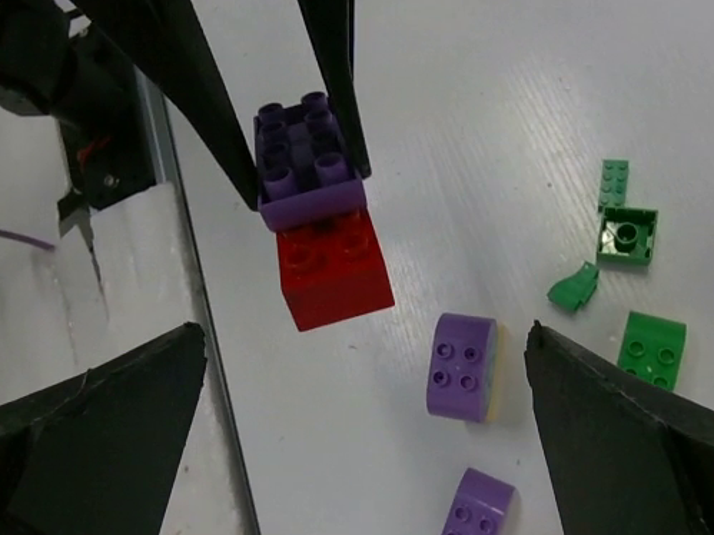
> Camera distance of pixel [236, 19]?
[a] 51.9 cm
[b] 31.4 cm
[a]
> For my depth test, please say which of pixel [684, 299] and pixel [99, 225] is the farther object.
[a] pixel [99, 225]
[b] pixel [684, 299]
[a]
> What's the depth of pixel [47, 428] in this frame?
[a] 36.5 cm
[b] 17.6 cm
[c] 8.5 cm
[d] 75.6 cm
[c]
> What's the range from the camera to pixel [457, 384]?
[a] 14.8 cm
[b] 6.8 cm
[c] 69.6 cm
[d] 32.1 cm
[d]
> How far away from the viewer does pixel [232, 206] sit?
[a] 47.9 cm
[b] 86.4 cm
[a]
